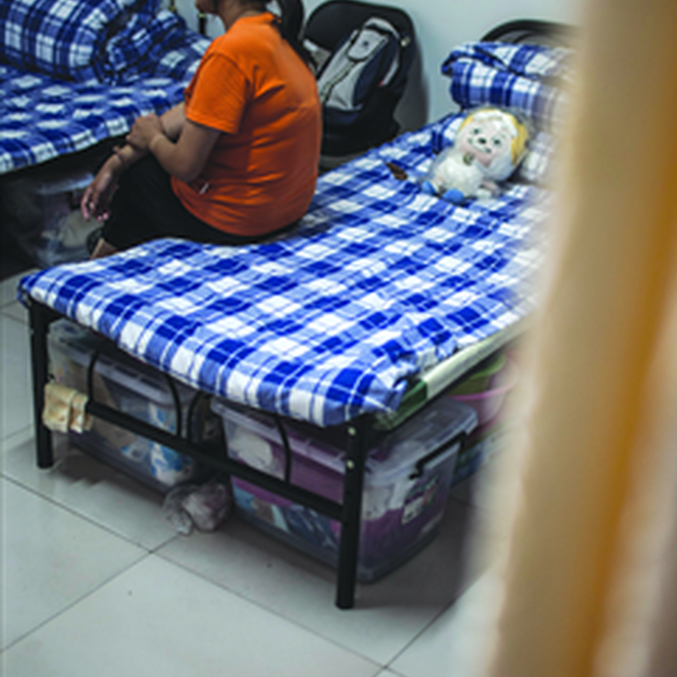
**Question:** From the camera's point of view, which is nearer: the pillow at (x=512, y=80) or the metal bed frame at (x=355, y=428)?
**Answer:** the metal bed frame

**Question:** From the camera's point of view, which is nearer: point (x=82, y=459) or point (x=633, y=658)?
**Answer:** point (x=633, y=658)

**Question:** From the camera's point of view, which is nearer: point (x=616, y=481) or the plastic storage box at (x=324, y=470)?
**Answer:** point (x=616, y=481)

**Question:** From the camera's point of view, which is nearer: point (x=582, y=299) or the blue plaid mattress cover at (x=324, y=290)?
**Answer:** point (x=582, y=299)

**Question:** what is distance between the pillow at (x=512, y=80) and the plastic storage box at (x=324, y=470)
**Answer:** 5.9 ft

